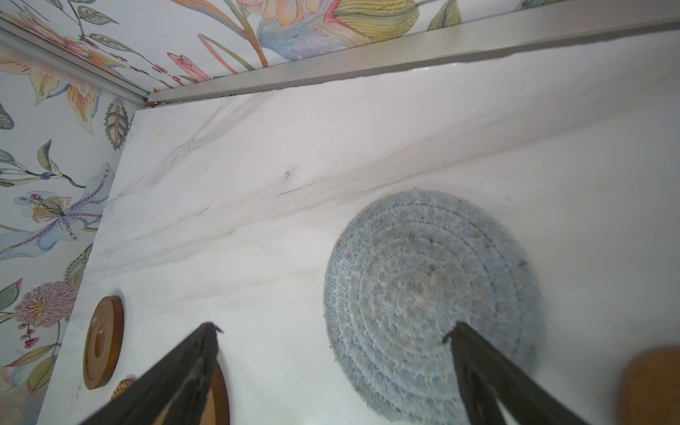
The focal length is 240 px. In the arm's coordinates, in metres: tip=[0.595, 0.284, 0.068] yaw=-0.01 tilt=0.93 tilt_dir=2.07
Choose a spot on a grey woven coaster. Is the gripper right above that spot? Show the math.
Grey woven coaster: at (430, 294)
Where the gripper would land: (377, 320)
Error right in the image ≈ 0.031 m
Error up in the image ≈ 0.013 m
Image right, in the arm's axes = (cos(yaw), sin(yaw)) = (cos(-0.01), sin(-0.01)) = (1.000, -0.010)
Image up, in the arm's axes = (-sin(yaw), cos(yaw)) = (0.010, 1.000)
Move = error right · image right + error up · image up = 0.031 · (1.000, -0.010) + 0.013 · (0.010, 1.000) = (0.031, 0.013) m
Goal = tip + move = (0.595, 0.284) + (0.031, 0.013) = (0.626, 0.297) m
Length of the move = √(0.031² + 0.013²) = 0.034 m
Lined up (within 0.02 m)? 0.034 ≥ 0.02, so no
